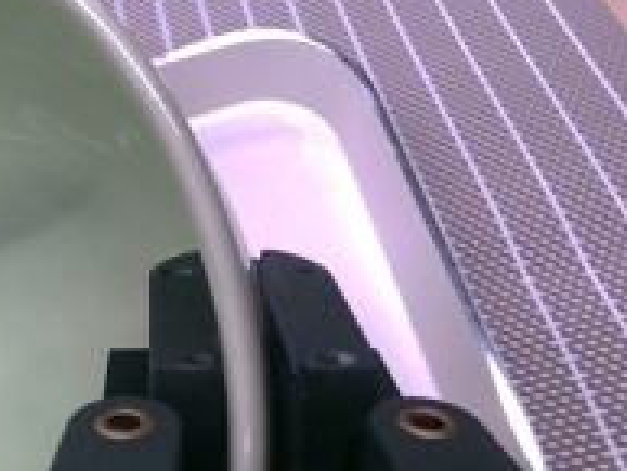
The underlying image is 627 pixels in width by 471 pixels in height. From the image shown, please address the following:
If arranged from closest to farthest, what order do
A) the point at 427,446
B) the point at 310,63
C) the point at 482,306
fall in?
the point at 427,446 < the point at 482,306 < the point at 310,63

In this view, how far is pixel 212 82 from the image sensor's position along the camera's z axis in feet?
0.63

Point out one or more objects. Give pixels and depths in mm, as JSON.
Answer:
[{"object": "white tray", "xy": [303, 173], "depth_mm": 184}]

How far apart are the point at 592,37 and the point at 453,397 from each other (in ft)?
0.35

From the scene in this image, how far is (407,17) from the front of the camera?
21.1 centimetres

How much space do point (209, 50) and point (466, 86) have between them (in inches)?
2.67

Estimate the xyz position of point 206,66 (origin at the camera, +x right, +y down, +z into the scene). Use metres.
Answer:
(-0.029, -0.045, 0.188)

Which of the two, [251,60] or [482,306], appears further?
[251,60]

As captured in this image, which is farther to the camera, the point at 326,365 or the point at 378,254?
the point at 378,254

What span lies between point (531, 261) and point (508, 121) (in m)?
0.04

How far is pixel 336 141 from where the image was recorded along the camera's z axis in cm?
18.7

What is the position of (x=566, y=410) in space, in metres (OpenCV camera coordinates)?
(0.050, 0.036, 0.153)

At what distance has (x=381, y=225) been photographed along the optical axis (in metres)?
0.17

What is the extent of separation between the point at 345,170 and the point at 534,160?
0.04 metres

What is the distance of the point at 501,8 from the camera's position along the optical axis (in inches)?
8.28

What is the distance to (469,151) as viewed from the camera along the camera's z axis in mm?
187

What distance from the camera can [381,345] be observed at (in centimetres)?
15.9

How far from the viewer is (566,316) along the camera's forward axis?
0.16m
